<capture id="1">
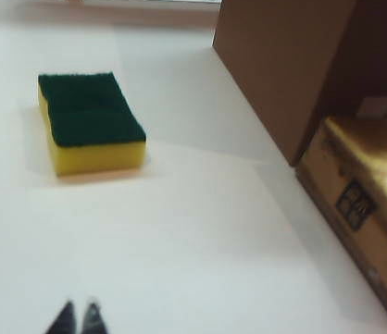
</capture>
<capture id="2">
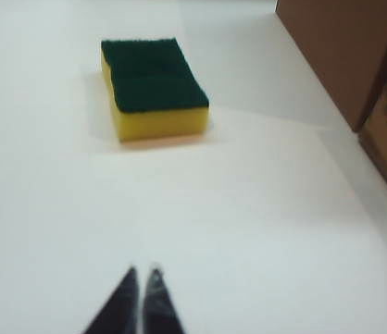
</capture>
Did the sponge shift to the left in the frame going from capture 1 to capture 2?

no

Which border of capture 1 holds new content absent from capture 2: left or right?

right

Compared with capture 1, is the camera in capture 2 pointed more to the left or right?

left

